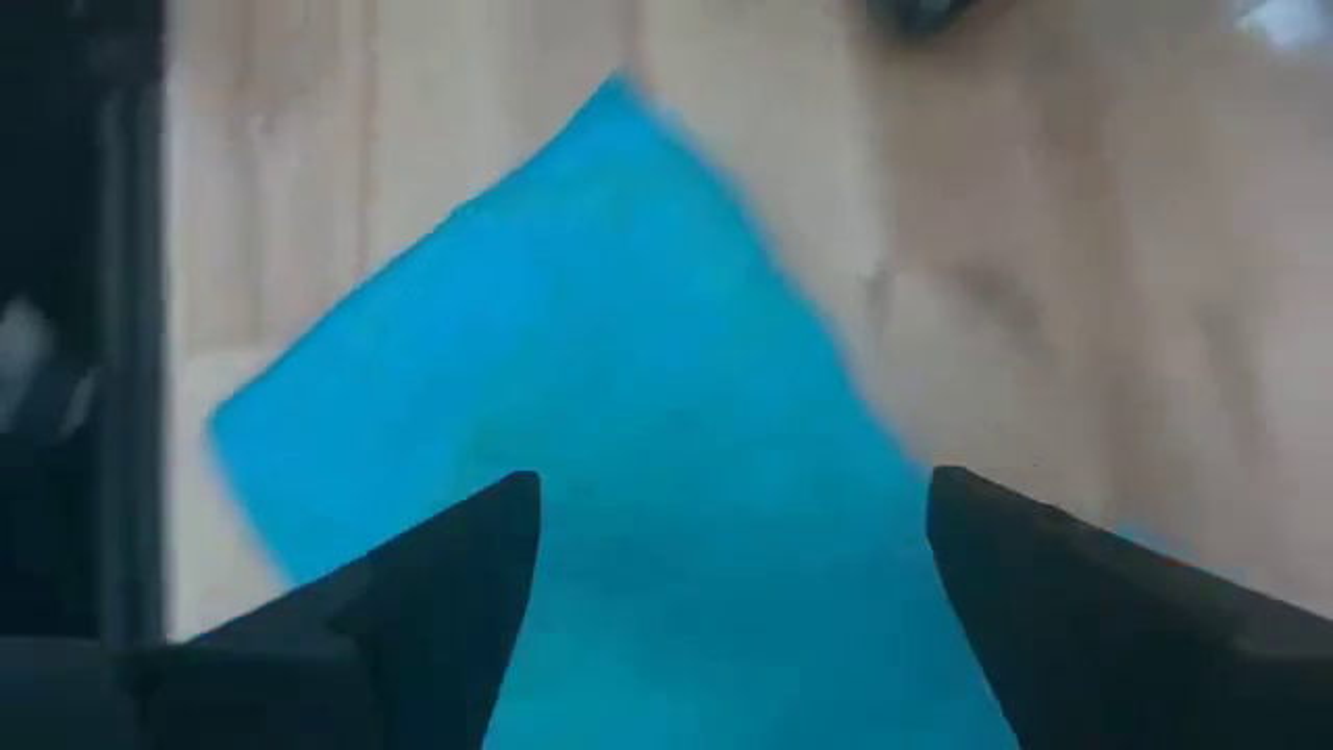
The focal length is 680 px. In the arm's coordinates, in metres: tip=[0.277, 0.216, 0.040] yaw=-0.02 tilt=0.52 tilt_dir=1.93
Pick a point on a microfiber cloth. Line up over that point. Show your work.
Microfiber cloth: pixel (586, 342)
Spot straight below the gripper: (752, 484)
Gap right in the picture: about -0.038 m
Gap up in the picture: about 0.031 m
Picture right, in the arm's axes = (cos(yaw), sin(yaw)) = (cos(-0.02), sin(-0.02)) = (1.000, -0.020)
Picture up, in the arm's axes = (-sin(yaw), cos(yaw)) = (0.020, 1.000)
Move = gap right * picture right + gap up * picture up = -0.038 * (1.000, -0.020) + 0.031 * (0.020, 1.000) = (-0.037, 0.032) m
Target = tip + move = (0.277, 0.216) + (-0.037, 0.032) = (0.240, 0.248) m
Length of the move = sqrt((-0.037)^2 + 0.032^2) = 0.049 m
Already lined up (within 0.02 m)? 0.049 >= 0.02, so no
